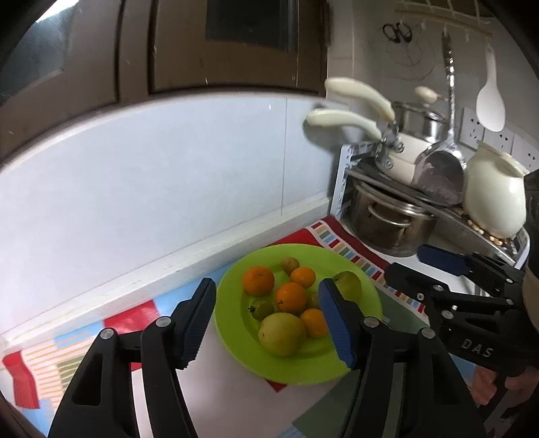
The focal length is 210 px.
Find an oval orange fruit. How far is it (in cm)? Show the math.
Location: (259, 280)
Edge pixels: (242, 281), (274, 281)
Apparent size = 274 - 242 = 32 px
True size ~ 4.2 cm
Depth = focal length * true size / apparent size = 210 * 4.2 / 32 = 27.6 cm
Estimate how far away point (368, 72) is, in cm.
31.5
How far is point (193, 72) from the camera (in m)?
0.21
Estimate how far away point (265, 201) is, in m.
0.33
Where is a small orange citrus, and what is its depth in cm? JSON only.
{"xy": [313, 320], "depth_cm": 21.3}
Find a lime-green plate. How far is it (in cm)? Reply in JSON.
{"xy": [317, 364], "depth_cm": 18.5}
